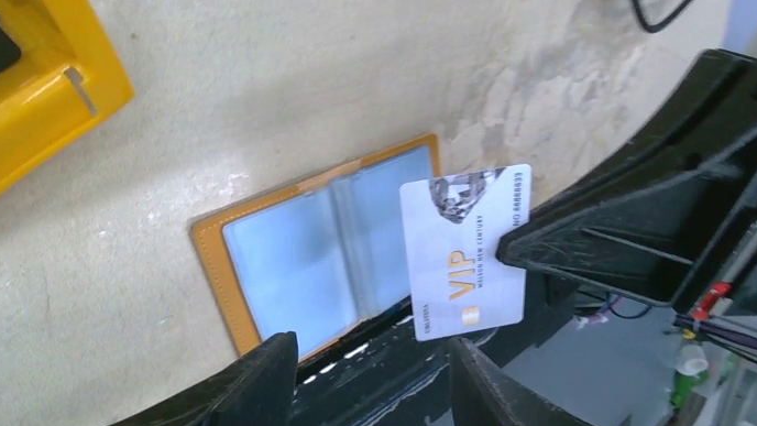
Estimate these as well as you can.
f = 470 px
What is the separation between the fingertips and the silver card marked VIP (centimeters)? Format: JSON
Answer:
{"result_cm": 7.3}
